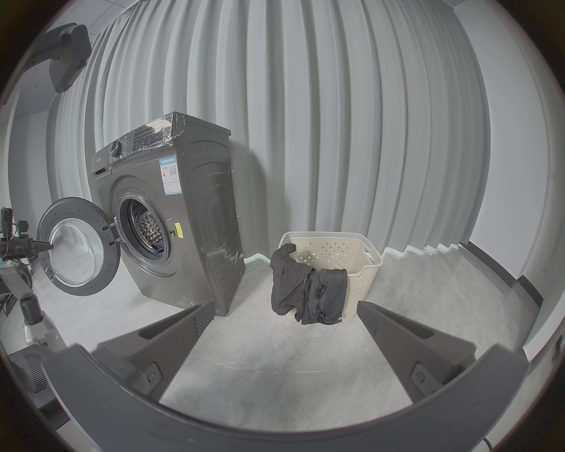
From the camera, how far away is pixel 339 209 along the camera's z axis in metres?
0.959

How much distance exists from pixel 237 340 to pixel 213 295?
232mm

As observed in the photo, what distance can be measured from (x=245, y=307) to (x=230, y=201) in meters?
0.556

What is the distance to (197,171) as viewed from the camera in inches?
17.98

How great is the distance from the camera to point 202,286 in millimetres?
558

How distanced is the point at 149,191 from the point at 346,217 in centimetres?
106.7

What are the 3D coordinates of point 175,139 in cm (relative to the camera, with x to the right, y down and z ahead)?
(-29.8, -24.1, 33.7)

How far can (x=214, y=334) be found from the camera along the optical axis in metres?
0.572

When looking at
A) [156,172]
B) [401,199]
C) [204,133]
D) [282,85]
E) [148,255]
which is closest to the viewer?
[156,172]

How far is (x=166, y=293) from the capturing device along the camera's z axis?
0.625 m

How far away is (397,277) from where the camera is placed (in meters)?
0.848

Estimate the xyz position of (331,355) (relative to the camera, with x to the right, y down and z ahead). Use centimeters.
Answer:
(19.5, 52.6, 48.5)

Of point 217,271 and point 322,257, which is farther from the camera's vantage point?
point 322,257

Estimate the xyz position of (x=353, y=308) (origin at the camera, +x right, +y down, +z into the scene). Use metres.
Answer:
(0.303, 0.358, 0.574)

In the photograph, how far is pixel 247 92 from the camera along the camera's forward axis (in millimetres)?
725

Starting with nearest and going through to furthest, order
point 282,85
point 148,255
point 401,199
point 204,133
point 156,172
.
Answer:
point 156,172 → point 204,133 → point 148,255 → point 282,85 → point 401,199

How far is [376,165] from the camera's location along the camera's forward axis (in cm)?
81.8

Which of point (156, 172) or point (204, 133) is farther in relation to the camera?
point (204, 133)

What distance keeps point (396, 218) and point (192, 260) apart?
50.70 inches

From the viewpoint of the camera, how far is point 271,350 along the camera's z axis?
520mm

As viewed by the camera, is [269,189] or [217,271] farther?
[269,189]

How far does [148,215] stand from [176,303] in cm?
48.9

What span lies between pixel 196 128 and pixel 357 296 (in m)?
0.855
